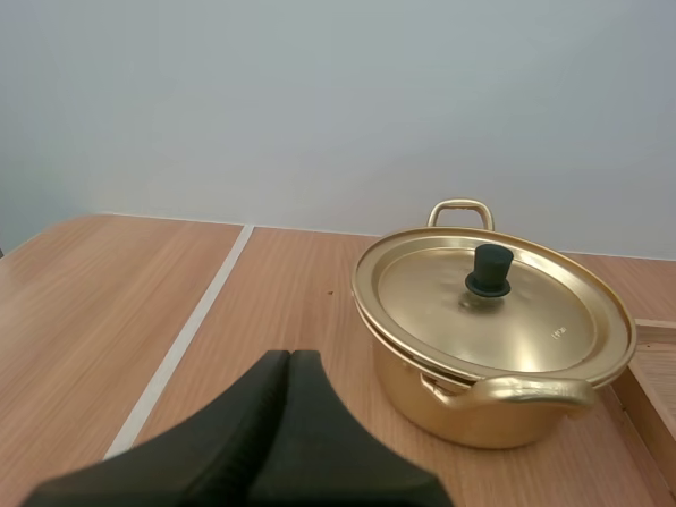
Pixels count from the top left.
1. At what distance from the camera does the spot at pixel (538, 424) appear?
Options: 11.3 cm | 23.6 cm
23.6 cm
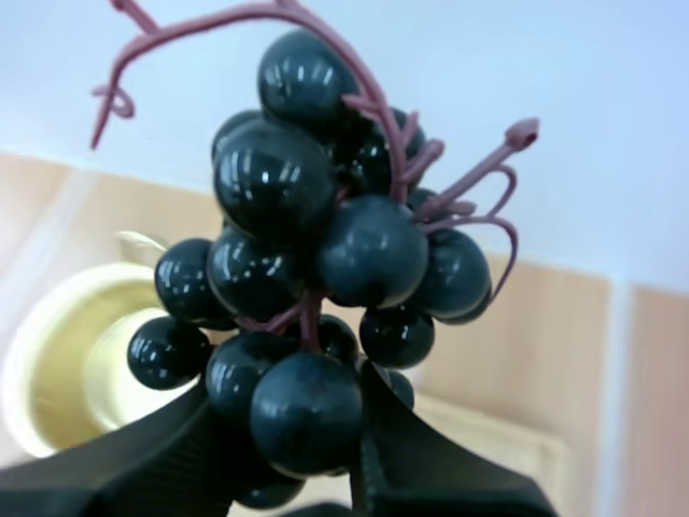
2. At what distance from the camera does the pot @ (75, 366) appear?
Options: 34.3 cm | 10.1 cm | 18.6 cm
34.3 cm
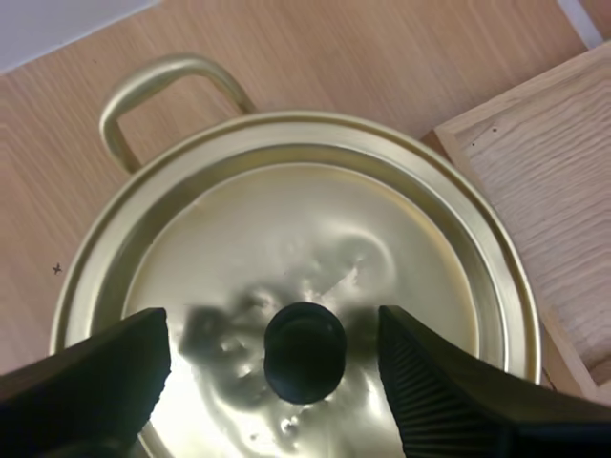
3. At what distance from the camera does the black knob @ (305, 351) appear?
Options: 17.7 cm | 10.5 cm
10.5 cm
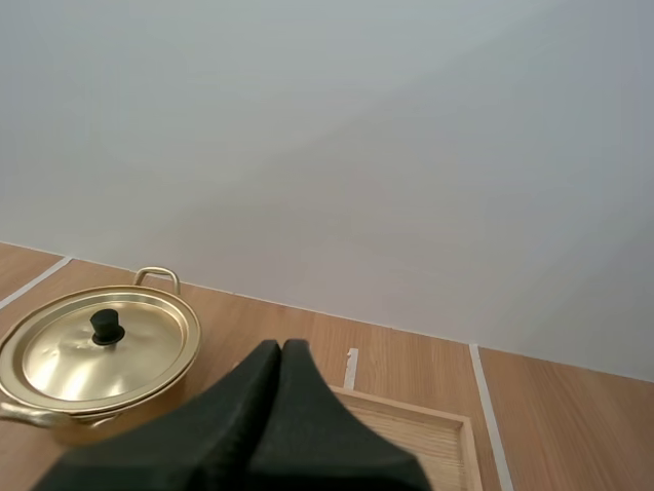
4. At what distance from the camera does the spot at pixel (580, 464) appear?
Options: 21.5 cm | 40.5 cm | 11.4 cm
40.5 cm
